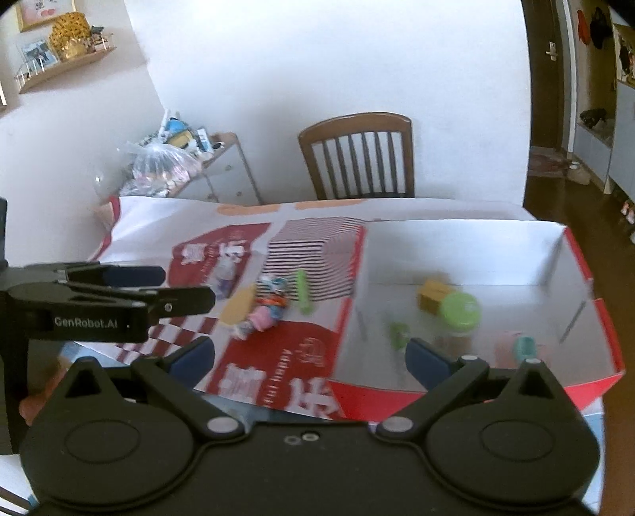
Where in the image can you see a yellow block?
(433, 296)

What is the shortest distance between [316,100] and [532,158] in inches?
82.74

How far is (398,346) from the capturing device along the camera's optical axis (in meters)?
0.34

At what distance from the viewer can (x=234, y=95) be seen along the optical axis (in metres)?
1.10

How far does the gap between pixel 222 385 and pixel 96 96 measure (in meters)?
1.22

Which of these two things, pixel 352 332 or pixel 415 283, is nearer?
pixel 352 332

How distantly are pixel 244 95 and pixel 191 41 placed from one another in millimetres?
385

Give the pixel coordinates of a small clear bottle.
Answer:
[224,274]

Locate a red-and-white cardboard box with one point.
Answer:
[575,254]

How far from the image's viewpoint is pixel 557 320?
284 mm

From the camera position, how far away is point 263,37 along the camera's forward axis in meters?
0.89

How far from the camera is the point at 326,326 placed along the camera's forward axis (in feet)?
1.30

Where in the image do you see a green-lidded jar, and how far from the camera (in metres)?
(460, 312), 0.266 metres

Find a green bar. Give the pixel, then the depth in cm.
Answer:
(302, 292), 43.2 cm

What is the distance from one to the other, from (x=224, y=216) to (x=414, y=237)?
50.3cm

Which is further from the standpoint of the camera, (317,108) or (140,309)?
(317,108)

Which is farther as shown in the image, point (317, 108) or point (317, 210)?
point (317, 108)

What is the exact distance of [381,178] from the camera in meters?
1.21

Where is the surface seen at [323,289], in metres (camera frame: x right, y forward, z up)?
(0.017, 0.445, -0.027)

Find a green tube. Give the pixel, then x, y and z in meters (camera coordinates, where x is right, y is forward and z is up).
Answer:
(399, 334), at (0.107, 0.344, -0.076)

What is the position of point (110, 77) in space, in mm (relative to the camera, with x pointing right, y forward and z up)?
(-864, 837, 830)

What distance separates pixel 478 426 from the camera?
51 mm

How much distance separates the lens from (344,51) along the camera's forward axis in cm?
87.7
